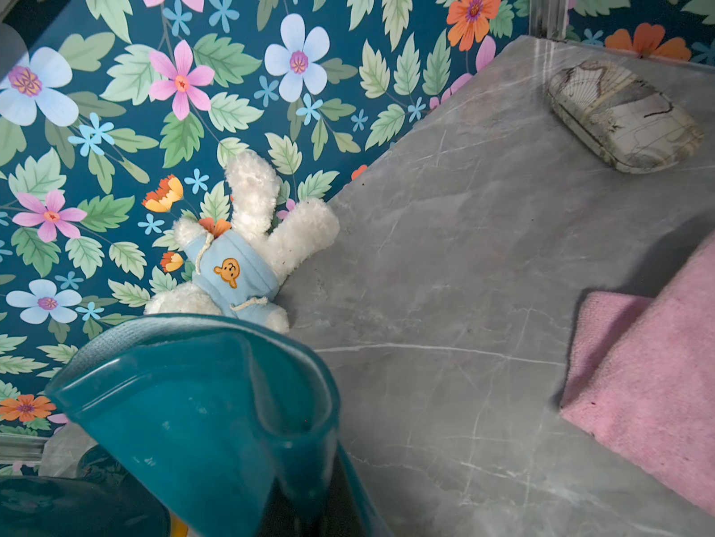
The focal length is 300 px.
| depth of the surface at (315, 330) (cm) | 39.7 |
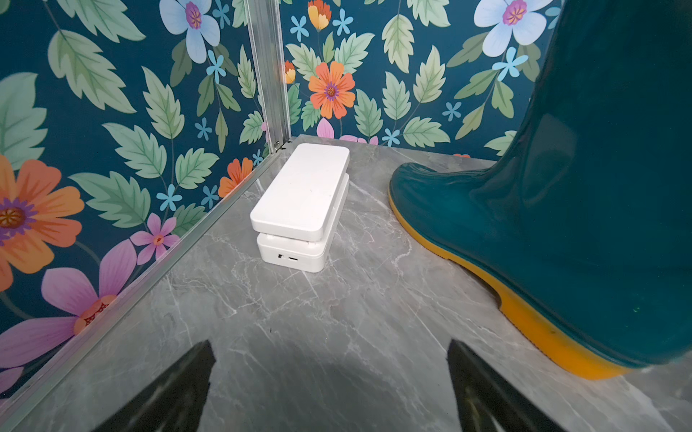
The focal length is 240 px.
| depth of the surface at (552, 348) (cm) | 17.2 |
